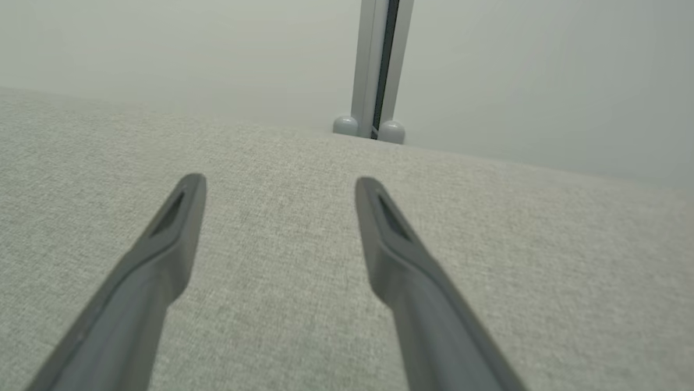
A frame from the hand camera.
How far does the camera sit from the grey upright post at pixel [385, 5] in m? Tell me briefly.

Maybe 0.500 m.

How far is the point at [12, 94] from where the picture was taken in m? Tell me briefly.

Roughly 0.349 m from the viewpoint.

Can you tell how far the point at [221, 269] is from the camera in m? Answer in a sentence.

I'd estimate 0.174 m.

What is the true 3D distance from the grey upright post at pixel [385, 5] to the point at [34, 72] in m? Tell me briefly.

approx 0.720 m

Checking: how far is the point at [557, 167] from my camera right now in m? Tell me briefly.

0.579 m, roughly.

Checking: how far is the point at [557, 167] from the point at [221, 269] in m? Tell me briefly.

Close to 0.541 m.

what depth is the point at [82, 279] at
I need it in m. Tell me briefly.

0.158 m from the camera.

